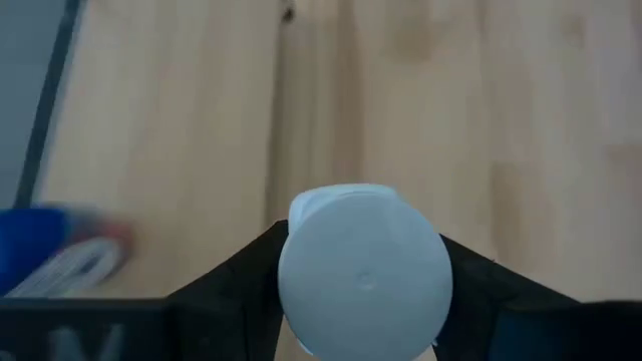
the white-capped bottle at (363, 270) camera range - 71 mm
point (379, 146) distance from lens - 298 mm
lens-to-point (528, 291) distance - 63 mm
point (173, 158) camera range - 268 mm
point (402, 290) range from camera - 70 mm
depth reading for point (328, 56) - 326 mm
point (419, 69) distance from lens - 311 mm
